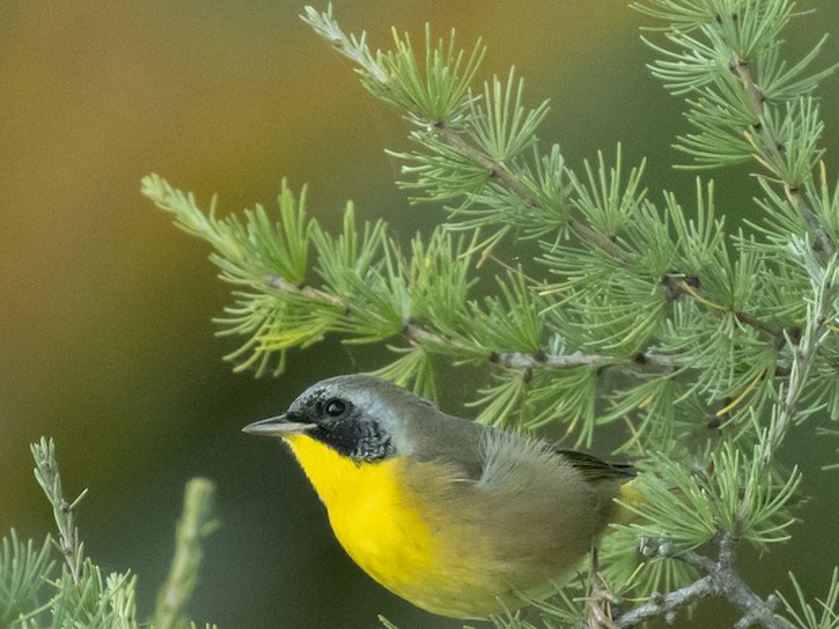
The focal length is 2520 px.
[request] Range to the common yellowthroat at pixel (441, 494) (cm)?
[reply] 58.1 cm
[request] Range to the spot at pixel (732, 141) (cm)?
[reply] 46.7 cm
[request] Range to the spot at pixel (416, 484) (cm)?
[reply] 58.4 cm
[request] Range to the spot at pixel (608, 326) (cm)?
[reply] 47.6 cm
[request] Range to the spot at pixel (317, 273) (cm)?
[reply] 49.2 cm
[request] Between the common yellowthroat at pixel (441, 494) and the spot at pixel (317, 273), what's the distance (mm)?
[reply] 101 mm
